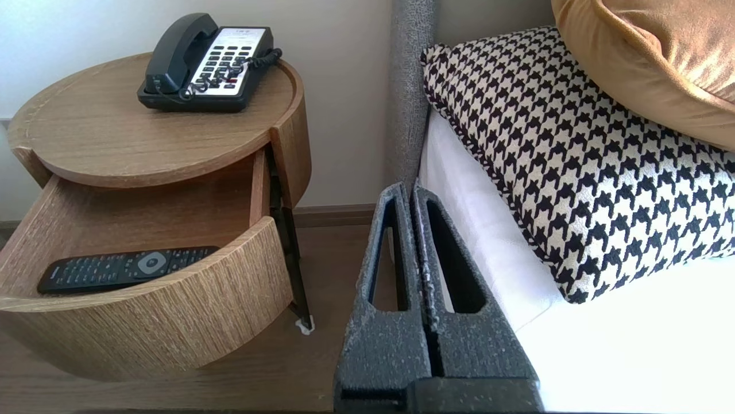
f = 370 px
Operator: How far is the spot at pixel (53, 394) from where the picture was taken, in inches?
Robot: 32.8 in
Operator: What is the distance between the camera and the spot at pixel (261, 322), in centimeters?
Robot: 42.7 cm
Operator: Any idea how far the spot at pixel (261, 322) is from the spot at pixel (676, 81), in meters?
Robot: 0.428 m
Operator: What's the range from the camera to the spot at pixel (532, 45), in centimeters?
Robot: 40.9 cm
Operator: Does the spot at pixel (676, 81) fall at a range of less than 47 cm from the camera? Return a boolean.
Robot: true
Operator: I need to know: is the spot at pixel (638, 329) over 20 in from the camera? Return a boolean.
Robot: false
